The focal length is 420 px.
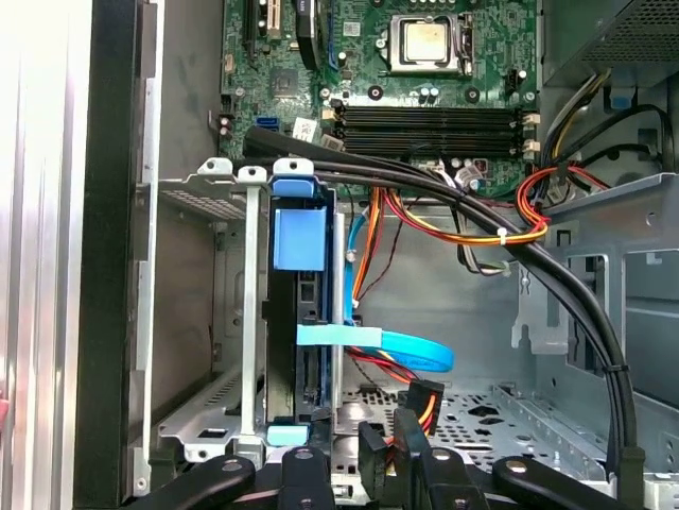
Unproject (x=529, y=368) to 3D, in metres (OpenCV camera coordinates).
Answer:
(0.152, 0.087, 0.333)

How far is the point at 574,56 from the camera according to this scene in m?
0.292

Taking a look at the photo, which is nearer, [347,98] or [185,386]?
[185,386]

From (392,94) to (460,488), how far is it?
0.297 metres

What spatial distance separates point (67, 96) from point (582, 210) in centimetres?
40.0

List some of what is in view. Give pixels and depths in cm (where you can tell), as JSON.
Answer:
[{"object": "light-blue cable", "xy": [402, 346]}, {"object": "disk", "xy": [300, 319], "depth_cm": 18.6}]

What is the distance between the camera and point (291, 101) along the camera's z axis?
0.328m

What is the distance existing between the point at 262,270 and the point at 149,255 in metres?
0.048

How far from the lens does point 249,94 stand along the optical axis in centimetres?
32.9

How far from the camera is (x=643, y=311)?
0.271 metres

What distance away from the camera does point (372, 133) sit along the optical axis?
32.2 centimetres

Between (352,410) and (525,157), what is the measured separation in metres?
0.229

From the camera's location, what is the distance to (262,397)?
21.1 cm

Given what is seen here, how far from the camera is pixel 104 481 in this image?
6.43 inches

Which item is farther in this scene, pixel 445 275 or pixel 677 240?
pixel 445 275

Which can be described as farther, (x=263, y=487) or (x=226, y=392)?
(x=226, y=392)

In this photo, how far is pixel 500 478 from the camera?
0.102 m

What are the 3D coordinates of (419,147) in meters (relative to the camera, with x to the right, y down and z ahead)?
(0.056, -0.078, 0.293)
